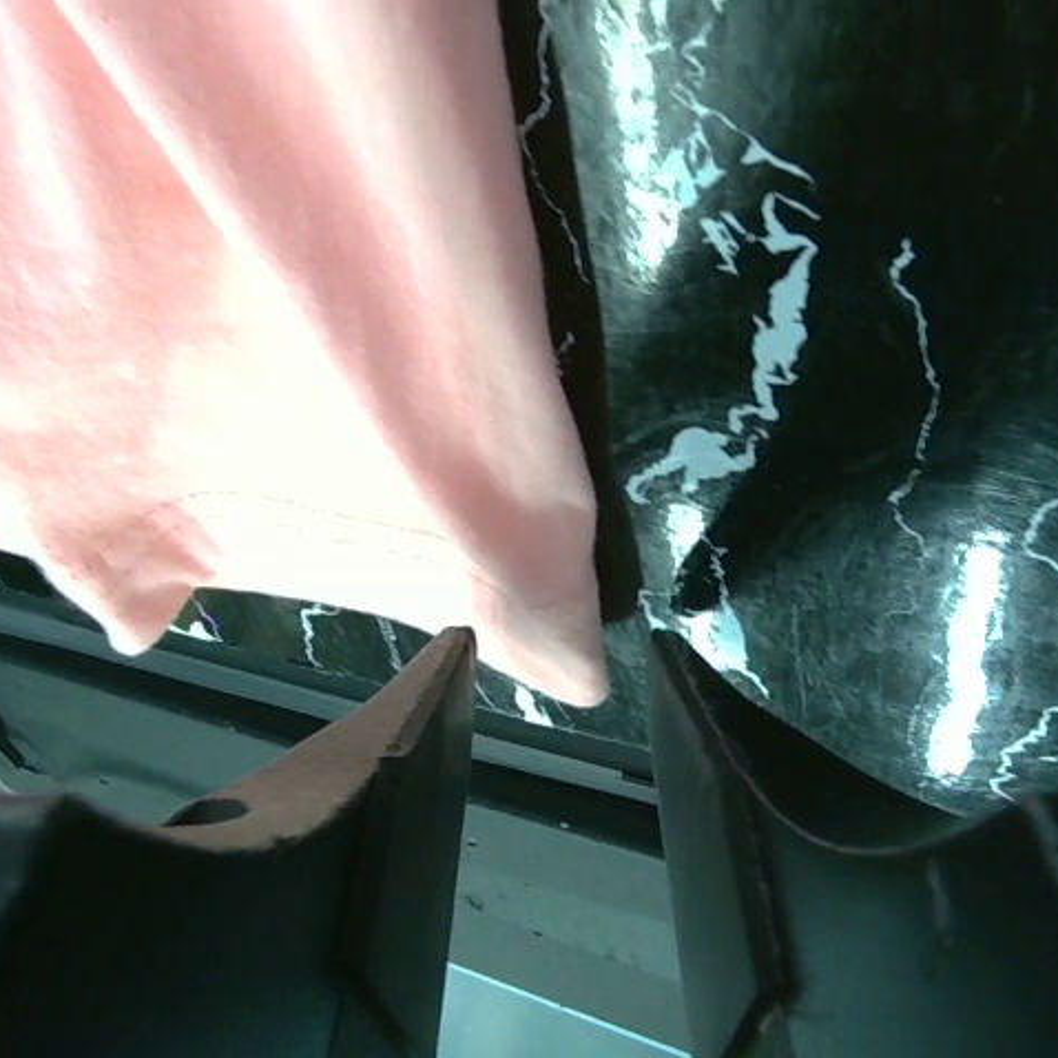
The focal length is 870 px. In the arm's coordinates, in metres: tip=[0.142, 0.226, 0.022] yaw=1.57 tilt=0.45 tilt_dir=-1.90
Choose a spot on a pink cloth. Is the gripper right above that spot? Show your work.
Pink cloth: pixel (198, 310)
Where the gripper would land: (558, 649)
Error right in the picture ~ -0.061 m
Error up in the picture ~ 0.051 m
Picture right, in the arm's axes = (cos(yaw), sin(yaw)) = (cos(1.57), sin(1.57)) = (0.001, 1.000)
Picture up, in the arm's axes = (-sin(yaw), cos(yaw)) = (-1.000, 0.001)
Move = error right * picture right + error up * picture up = -0.061 * (0.001, 1.000) + 0.051 * (-1.000, 0.001) = (-0.051, -0.061) m
Target = tip + move = (0.142, 0.226) + (-0.051, -0.061) = (0.091, 0.165) m
Distance to move = sqrt((-0.051)**2 + (-0.061)**2) = 0.080 m
Lined up (within 0.02 m)? 0.080 >= 0.02, so no
